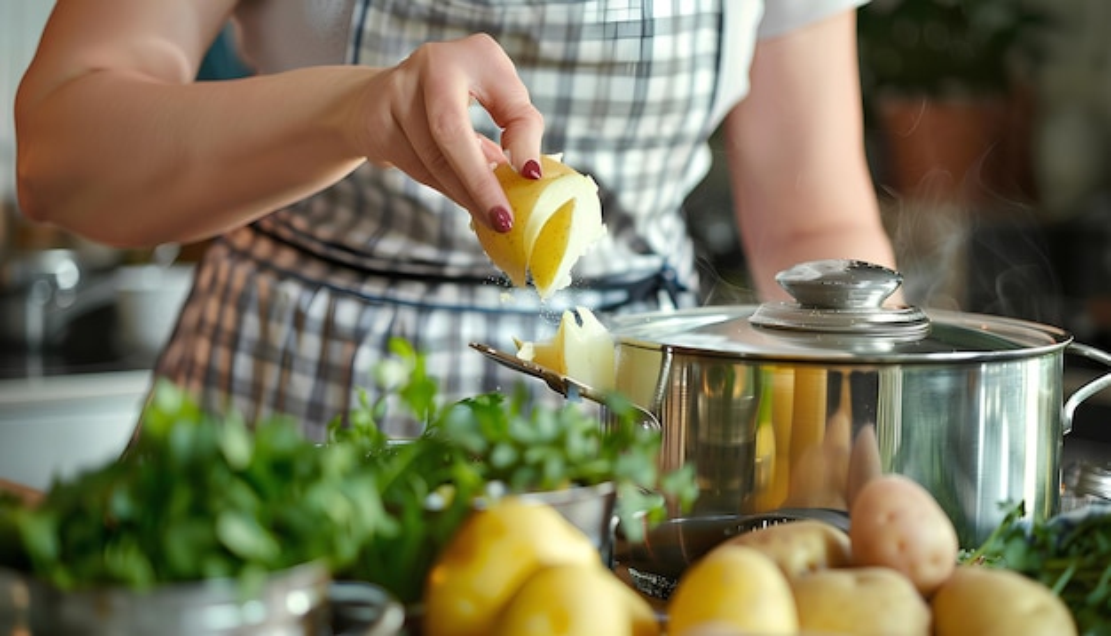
Side to side, the width of the peeled potato at x=545, y=226 is about 6.4 cm.
The true width of the potato at x=902, y=532 is 5.5 cm.
Straight-line distance, the pot rim at x=838, y=349 to the potato at x=902, y=532: 14.7 cm.
Measured end to end, the pot lid at x=838, y=324 is approximately 24.2 cm.
The estimate for the length of the pot rim at x=838, y=349 is 24.4 cm.
